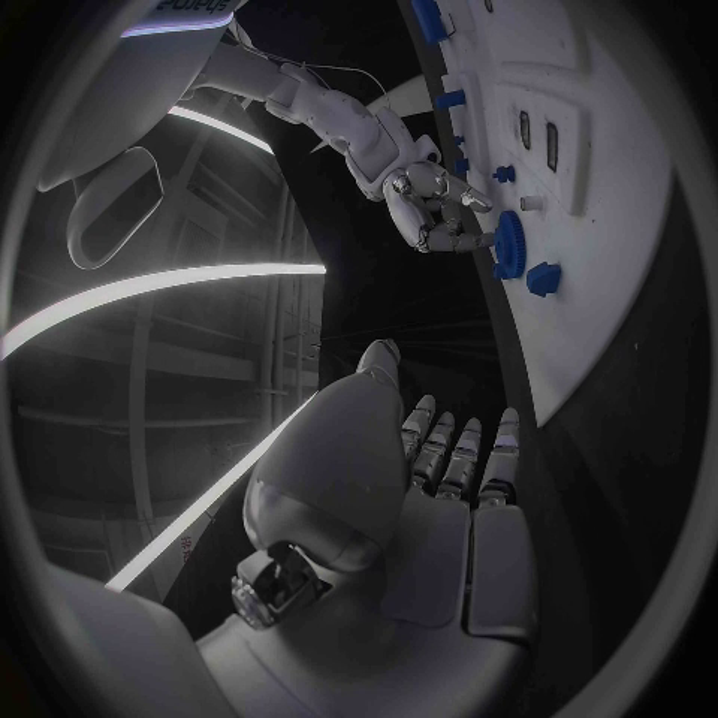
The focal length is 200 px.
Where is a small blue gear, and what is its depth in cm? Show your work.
Pixel: (509, 243)
Edges: (510, 211), (510, 278)
Size in the image = 278 - 211 = 67 px
Real size ≈ 5.8 cm
Depth = focal length · real size / size in the image = 200 · 5.8 / 67 = 17.3 cm
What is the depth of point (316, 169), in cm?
130.2
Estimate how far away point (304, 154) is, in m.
1.247
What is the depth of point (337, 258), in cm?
163.3
